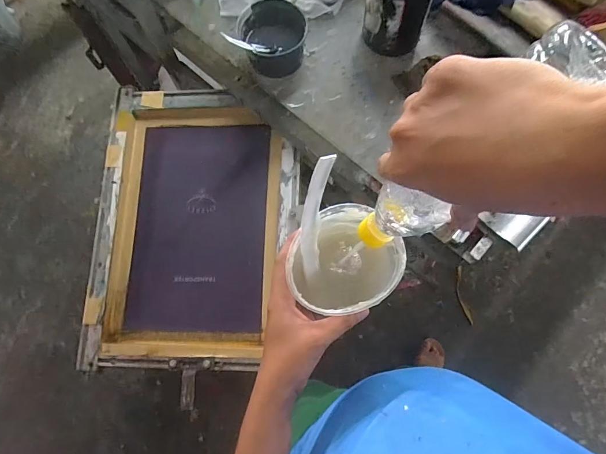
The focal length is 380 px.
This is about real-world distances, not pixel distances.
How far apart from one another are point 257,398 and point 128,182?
22.56 inches

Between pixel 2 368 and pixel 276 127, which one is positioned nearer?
pixel 276 127

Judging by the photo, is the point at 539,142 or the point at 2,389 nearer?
the point at 539,142

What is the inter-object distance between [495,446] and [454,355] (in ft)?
3.660

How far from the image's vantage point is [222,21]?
68.8 centimetres

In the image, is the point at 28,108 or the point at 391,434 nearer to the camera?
the point at 391,434

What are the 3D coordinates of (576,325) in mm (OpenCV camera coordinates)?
(972, 349, 1282)

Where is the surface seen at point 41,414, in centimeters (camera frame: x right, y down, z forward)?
(-91.3, 65.8, 132.9)

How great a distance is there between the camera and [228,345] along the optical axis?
68.4 centimetres

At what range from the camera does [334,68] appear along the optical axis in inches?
26.24

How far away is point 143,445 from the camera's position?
1.240 m

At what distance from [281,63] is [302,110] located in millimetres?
88

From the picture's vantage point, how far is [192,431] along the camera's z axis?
4.134 ft

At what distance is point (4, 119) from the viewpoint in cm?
151.3

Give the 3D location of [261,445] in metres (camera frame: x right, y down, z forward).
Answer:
(-0.038, 0.205, 0.346)

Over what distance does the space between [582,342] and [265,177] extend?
4.193 feet

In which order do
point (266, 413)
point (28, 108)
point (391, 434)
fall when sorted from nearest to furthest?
point (391, 434) → point (266, 413) → point (28, 108)

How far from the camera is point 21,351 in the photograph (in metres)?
1.368

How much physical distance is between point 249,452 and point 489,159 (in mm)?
325

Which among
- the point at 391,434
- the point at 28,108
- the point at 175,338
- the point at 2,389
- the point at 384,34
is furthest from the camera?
the point at 28,108

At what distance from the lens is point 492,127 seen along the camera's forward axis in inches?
7.14

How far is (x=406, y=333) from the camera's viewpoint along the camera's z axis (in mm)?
1322

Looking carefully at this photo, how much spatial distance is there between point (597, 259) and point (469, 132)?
1508 millimetres
